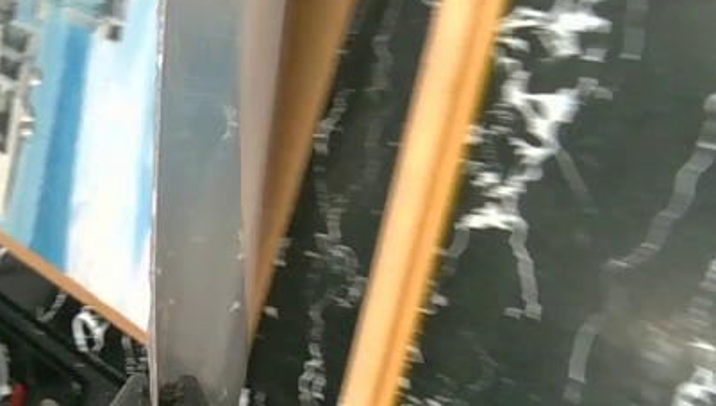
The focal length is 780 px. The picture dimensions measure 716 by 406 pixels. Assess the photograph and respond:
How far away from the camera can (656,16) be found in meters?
0.327

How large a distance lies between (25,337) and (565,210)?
387 mm

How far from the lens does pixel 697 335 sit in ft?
1.074

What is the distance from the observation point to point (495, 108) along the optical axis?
0.358m

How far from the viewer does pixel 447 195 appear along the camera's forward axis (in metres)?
0.371

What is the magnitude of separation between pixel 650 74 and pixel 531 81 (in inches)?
1.75

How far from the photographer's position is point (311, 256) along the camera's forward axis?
1.343 feet

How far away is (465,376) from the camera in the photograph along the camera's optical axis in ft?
1.226

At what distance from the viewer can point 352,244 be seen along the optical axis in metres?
0.397

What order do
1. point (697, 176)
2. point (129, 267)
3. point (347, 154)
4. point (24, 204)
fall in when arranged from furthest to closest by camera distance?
1. point (24, 204)
2. point (129, 267)
3. point (347, 154)
4. point (697, 176)

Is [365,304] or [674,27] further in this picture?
[365,304]

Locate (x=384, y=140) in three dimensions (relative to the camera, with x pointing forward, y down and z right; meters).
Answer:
(0.384, -0.029, 0.011)

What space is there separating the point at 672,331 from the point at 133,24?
319 millimetres

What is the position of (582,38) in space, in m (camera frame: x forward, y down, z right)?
(0.339, -0.063, 0.086)

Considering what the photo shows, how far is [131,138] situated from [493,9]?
0.724 feet

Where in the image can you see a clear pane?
(199,131)

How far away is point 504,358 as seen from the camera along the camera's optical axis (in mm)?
364

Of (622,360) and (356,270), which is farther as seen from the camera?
(356,270)
